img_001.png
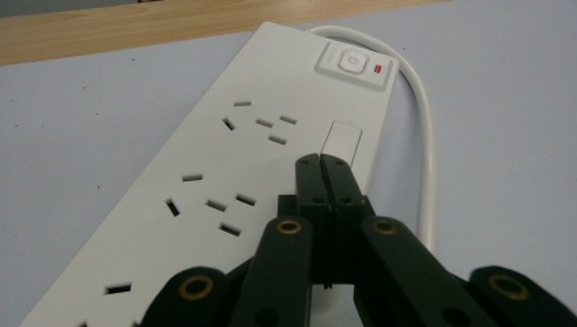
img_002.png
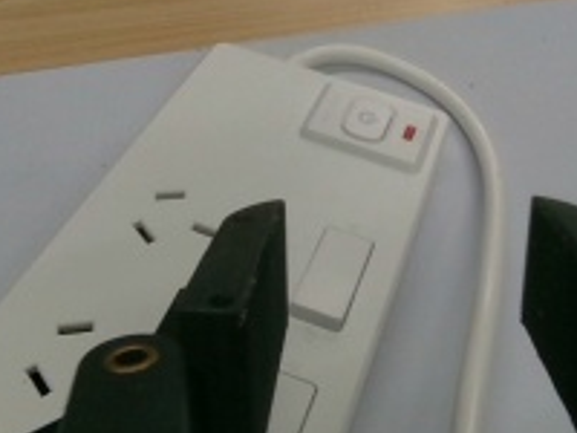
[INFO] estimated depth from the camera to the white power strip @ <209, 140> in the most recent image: 18.9 centimeters
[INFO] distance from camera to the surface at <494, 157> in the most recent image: 21.4 centimeters
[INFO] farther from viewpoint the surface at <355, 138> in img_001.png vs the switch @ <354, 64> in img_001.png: the switch @ <354, 64> in img_001.png
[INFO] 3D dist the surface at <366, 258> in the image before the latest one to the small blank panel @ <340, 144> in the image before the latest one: 6.8 centimeters
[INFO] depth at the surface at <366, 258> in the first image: 6.8 centimeters
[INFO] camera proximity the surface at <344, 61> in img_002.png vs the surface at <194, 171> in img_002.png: the surface at <194, 171> in img_002.png
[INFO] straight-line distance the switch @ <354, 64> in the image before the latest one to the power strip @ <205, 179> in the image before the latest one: 9.8 centimeters
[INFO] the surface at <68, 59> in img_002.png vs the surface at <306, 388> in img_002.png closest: the surface at <306, 388> in img_002.png
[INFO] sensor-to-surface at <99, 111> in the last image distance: 23.0 centimeters
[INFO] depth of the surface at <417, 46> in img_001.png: 21.7 centimeters
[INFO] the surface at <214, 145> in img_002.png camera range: 18.8 centimeters
